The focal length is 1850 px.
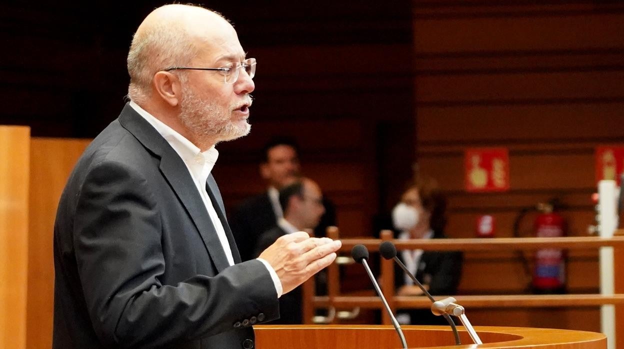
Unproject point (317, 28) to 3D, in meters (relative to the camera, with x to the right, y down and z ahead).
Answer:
(0.05, -1.35, 17.16)

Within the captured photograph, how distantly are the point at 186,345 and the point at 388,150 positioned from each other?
45.1 feet

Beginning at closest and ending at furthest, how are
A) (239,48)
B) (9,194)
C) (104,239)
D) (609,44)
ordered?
1. (104,239)
2. (239,48)
3. (9,194)
4. (609,44)

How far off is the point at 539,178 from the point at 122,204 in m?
11.6

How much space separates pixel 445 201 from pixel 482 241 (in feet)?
6.46

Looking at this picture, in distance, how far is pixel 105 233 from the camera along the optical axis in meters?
3.55

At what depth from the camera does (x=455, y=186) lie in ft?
49.3

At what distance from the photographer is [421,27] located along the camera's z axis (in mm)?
15016

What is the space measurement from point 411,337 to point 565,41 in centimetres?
1062

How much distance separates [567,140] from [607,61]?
2.32 feet

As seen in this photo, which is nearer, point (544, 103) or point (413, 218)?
point (413, 218)

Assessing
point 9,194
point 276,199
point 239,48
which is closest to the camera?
point 239,48

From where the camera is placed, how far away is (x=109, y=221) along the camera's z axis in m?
3.56

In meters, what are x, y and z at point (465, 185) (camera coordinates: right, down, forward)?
(1.25, 0.09, 15.04)

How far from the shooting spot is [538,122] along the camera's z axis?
15.0 m

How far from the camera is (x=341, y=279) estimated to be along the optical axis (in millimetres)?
13992

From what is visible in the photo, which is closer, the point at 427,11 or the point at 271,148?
the point at 271,148

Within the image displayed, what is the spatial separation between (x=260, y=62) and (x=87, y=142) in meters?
8.71

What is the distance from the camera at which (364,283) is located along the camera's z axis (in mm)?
17641

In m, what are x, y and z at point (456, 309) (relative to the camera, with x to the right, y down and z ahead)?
(0.33, 0.31, 4.18)

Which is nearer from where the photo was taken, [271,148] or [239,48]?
[239,48]

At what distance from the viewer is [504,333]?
4352mm

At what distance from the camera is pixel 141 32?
414 cm
